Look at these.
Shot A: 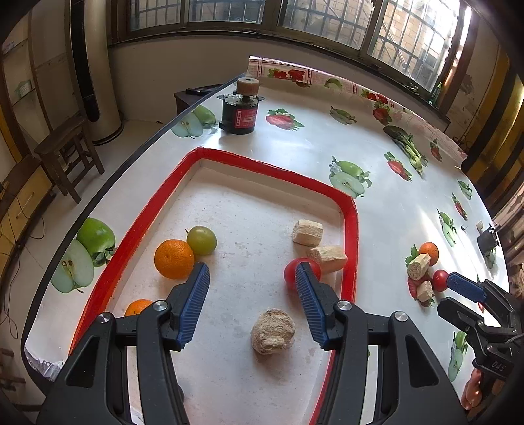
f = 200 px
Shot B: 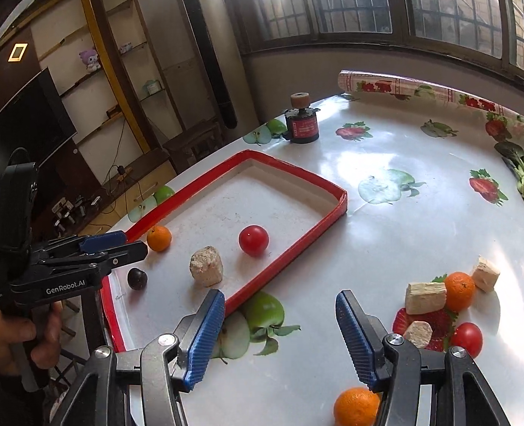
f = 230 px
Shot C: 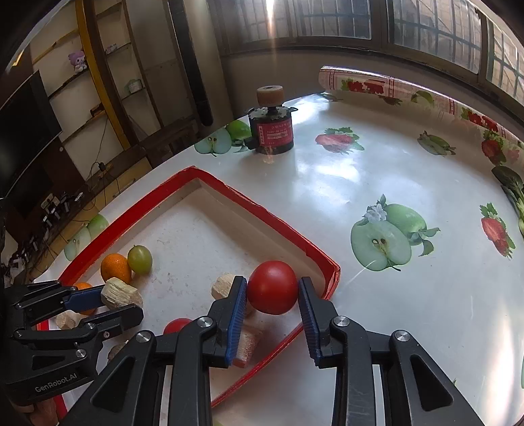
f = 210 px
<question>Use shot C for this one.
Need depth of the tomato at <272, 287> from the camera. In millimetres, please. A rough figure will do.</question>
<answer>110 mm</answer>
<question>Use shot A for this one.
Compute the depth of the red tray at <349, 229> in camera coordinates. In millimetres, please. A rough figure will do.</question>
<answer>208 mm</answer>
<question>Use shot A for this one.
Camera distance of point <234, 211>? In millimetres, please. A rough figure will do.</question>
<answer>221 mm</answer>
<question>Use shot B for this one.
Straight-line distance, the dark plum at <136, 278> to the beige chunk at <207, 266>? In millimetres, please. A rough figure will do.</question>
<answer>102 mm</answer>
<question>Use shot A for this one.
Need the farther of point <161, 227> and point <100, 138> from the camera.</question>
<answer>point <100, 138></answer>
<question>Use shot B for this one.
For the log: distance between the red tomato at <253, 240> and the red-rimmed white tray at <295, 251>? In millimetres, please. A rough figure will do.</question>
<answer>45 mm</answer>
